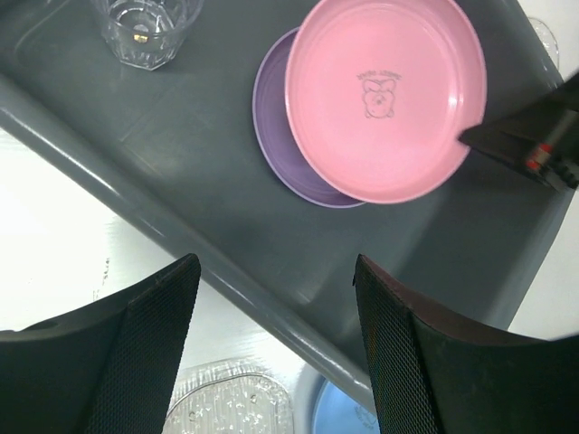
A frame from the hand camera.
### The pink plate at pixel (386, 74) should sit in the middle of the final image. Trimming is not allowed, only adding canvas: which side, right or left?
Right.

### Suppose a sheet of paper hides the photo's right half. Would most of the pink plate at pixel (386, 74) be hidden?
Yes.

